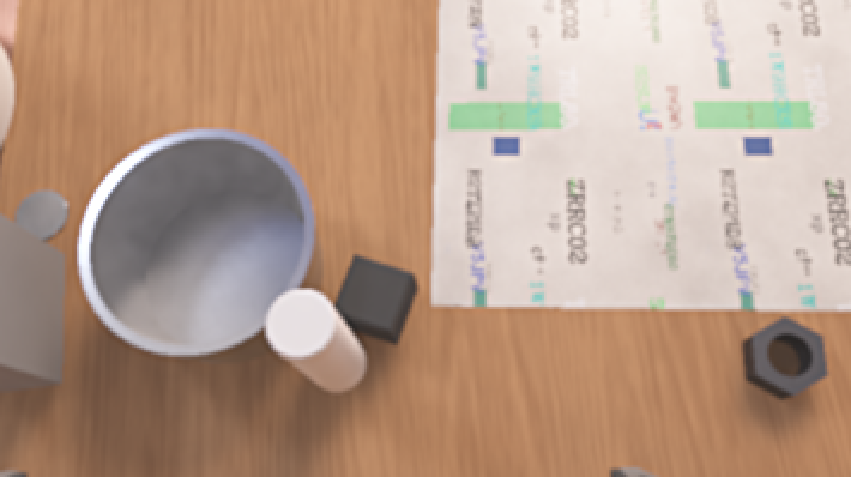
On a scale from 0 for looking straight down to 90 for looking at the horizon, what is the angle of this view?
19 deg
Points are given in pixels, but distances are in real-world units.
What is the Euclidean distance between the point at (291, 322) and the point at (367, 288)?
56 millimetres
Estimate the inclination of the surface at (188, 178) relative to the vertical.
7 deg
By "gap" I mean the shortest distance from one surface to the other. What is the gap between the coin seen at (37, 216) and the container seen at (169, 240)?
40 millimetres
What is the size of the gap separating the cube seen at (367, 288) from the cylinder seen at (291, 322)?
3 millimetres
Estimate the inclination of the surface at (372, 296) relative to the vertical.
90 deg
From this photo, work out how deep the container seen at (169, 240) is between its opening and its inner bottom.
42 millimetres
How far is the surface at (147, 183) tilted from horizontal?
84 deg
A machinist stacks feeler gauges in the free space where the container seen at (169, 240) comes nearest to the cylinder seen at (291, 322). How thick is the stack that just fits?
5 millimetres
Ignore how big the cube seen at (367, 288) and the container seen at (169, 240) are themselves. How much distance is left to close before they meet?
10 millimetres
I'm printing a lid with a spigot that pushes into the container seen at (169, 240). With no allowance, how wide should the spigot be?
80 millimetres
